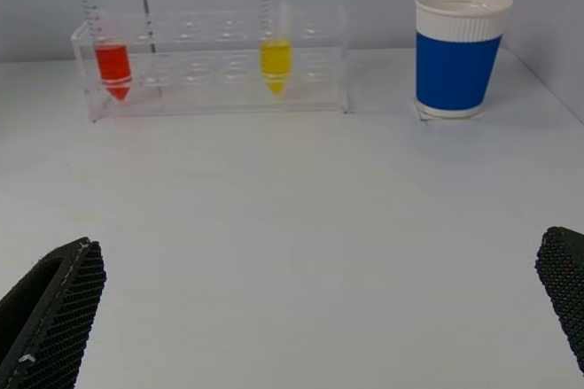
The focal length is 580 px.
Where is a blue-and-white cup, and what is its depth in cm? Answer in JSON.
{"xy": [463, 13], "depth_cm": 44.3}
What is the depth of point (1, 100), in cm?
57.6
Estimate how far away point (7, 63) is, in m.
0.66
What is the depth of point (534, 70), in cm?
57.9
